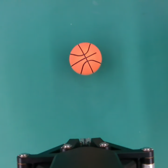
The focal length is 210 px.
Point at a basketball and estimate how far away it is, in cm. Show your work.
Pixel: (85, 58)
Opposite edges: (69, 58), (102, 58)
Size in pixels = 102 - 69 = 33 px
Real size ≈ 6.0 cm
Depth = focal length × real size / size in pixels = 210 × 6.0 / 33 = 38.2 cm
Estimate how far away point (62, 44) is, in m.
0.425
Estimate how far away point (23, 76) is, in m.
0.428
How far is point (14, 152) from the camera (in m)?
0.437
